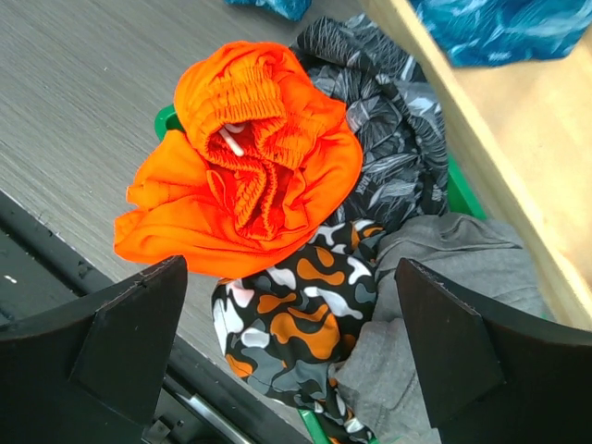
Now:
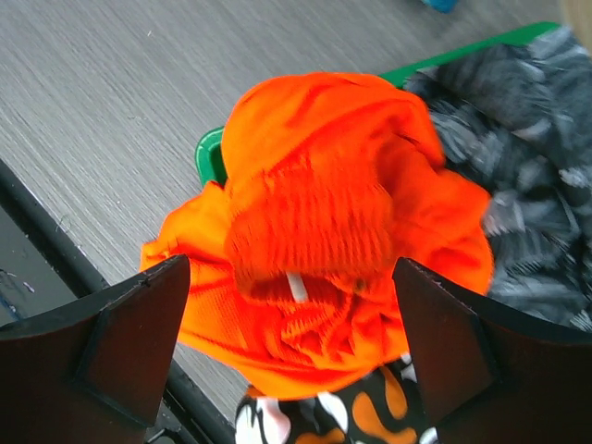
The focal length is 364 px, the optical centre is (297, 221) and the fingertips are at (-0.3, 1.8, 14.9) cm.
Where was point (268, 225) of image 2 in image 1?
[213, 106]
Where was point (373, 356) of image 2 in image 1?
[302, 226]
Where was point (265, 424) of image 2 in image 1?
[235, 296]
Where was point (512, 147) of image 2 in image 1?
[352, 77]
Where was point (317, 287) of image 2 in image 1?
[248, 150]
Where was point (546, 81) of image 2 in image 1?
[356, 38]
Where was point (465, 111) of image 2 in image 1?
[324, 69]
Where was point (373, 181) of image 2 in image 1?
[268, 79]
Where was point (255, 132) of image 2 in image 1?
[195, 77]
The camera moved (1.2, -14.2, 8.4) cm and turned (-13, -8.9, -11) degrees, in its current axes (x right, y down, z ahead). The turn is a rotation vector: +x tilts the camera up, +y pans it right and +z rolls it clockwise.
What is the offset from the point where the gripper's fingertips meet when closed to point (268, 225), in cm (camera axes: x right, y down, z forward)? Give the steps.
Match in image 1: (213, 106)
Lens distortion: small
With the camera's turn undone = (213, 106) rotated by (13, 8.9, 11) degrees = (299, 0)
Disparity in y = 0 − 225 = -225 px
Pixels from centre = 0 − 221 = -221 px
Depth = (focal length × move down − pixels from centre × move ahead) / disparity = (364 × (-14.2) − (-221) × 8.4) / (-225) = (-5168.8 − (-1856.4)) / (-225) = -3312.4 / (-225) = 14.7 cm
Right of the camera = (x − centre x) × depth / focal length = (268 − 297) × 14.7 / 364 = -1.2 cm
Down from the camera = (y − centre y) × depth / focal length = (225 − 221) × 14.7 / 364 = 0.2 cm
From the fingertips = (right, down, depth) − fingertips = (-1.2, 0.2, 14.7) − (-0.3, 1.8, 14.9) = (-0.9, -1.6, -0.2) cm
Between the fingers? maybe
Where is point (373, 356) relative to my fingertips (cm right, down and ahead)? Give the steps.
Match in image 1: (302, 226)
Lens distortion: small
With the camera's turn undone = (302, 226) rotated by (13, 8.9, 11) degrees = (367, 149)
Disparity in y = 149 − 356 = -207 px
Pixels from centre = 149 − 221 = -72 px
Depth = (focal length × move down − pixels from centre × move ahead) / disparity = (364 × (-14.2) − (-72) × 8.4) / (-207) = (-5168.8 − (-604.8)) / (-207) = -4564 / (-207) = 22.0 cm
Right of the camera = (x − centre x) × depth / focal length = (373 − 297) × 22.0 / 364 = 4.6 cm
Down from the camera = (y − centre y) × depth / focal length = (356 − 221) × 22.0 / 364 = 8.2 cm
From the fingertips = (right, down, depth) − fingertips = (4.6, 8.2, 22.0) − (-0.3, 1.8, 14.9) = (4.9, 6.4, 7.1) cm
Between the fingers? no
